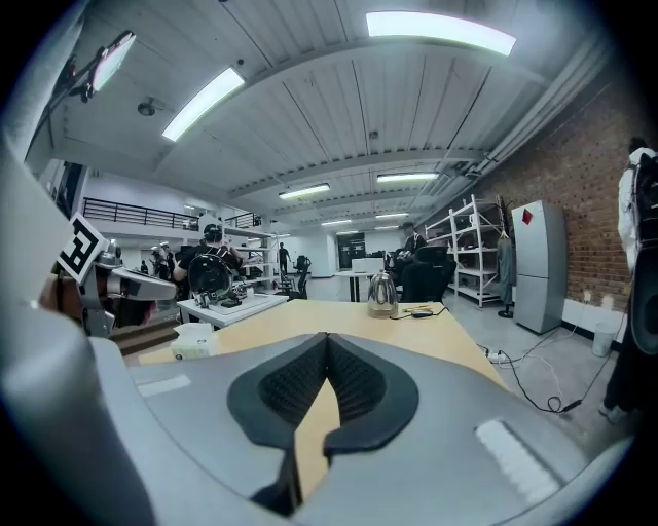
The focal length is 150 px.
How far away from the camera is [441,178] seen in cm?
273.9

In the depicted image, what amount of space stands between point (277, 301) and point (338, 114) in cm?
227.9

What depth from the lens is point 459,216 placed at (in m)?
2.884

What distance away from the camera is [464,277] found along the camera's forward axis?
127.74 inches

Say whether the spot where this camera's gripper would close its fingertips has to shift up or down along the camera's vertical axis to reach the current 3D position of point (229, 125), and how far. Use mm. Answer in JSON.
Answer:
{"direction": "up", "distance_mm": 1806}

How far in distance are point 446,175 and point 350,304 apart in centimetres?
348.9

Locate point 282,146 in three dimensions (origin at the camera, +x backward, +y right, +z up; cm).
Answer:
(-212.0, -76.0, 177.9)

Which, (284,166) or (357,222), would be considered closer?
(284,166)

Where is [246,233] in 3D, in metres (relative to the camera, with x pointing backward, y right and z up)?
(-3.584, -2.083, 0.596)

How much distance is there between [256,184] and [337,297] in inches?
133.72

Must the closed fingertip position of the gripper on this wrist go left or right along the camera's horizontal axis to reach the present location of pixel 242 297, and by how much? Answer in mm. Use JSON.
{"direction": "left", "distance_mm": 668}

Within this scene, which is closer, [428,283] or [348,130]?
[428,283]

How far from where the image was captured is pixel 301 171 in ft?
9.248

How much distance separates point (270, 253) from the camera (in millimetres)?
4605

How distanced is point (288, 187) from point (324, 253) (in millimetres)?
2788

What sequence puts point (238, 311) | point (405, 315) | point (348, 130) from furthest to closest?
point (348, 130) → point (238, 311) → point (405, 315)

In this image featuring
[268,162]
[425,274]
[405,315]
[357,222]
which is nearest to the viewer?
[405,315]

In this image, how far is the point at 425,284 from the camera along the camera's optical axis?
1208 millimetres

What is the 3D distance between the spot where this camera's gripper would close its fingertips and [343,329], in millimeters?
569

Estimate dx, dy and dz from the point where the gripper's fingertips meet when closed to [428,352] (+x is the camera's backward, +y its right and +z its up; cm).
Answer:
(-26.6, 29.7, -22.9)

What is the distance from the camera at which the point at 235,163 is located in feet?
7.707

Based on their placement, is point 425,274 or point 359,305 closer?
point 359,305

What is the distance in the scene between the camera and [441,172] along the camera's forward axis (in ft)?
8.863

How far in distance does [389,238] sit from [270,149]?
457.2 cm

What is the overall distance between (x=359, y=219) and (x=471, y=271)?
359.6 cm

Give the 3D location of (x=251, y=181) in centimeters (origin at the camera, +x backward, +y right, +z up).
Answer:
(-304.3, -174.2, 169.7)

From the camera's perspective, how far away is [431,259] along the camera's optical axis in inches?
45.79
